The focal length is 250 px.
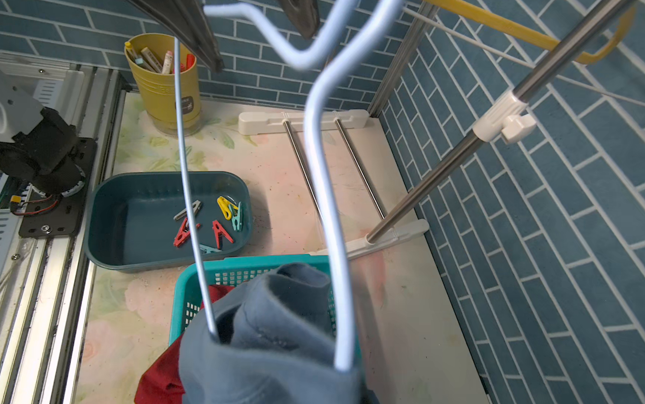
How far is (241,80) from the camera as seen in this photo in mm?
704

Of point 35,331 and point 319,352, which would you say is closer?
point 319,352

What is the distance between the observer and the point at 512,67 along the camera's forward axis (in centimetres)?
47.5

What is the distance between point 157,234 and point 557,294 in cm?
72.0

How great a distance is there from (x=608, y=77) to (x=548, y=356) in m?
0.43

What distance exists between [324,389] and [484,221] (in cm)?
58.0

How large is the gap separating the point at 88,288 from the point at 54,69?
0.49 meters

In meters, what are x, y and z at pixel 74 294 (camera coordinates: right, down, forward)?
(-0.394, 0.136, 0.401)

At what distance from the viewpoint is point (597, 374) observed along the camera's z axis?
1.208 feet

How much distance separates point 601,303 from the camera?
1.192ft

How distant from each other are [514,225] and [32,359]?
80.7cm

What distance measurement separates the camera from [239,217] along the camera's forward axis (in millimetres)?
519

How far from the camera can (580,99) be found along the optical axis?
38.4cm

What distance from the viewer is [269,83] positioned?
0.73 metres

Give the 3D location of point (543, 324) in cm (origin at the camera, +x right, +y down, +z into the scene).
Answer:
(39.7, 20.5, 43.4)

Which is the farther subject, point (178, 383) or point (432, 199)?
point (432, 199)

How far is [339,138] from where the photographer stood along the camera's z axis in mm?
763

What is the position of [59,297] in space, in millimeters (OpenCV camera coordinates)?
(-411, 139, 395)

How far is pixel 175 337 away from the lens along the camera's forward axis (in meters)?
0.33

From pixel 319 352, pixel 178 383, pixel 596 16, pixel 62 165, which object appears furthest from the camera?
pixel 62 165

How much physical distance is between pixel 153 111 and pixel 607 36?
2.548ft

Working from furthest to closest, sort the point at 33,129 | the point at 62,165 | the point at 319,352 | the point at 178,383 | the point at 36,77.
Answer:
the point at 36,77 > the point at 62,165 > the point at 33,129 > the point at 178,383 > the point at 319,352
